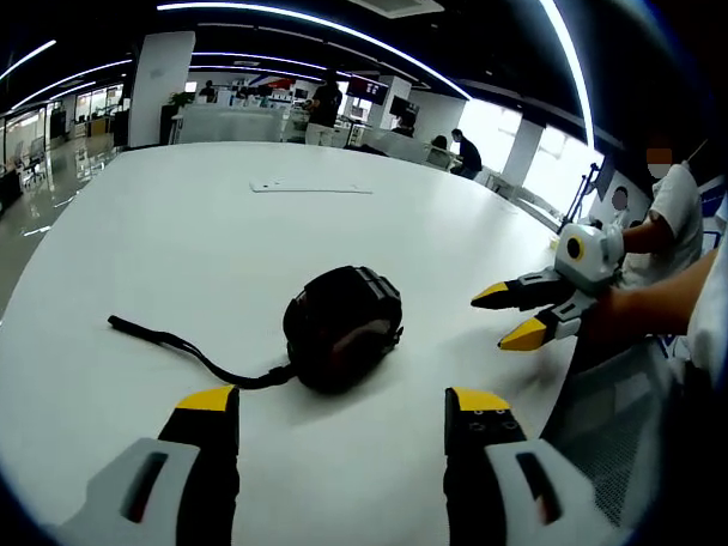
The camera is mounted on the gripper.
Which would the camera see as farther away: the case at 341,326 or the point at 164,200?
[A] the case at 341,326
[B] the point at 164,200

B

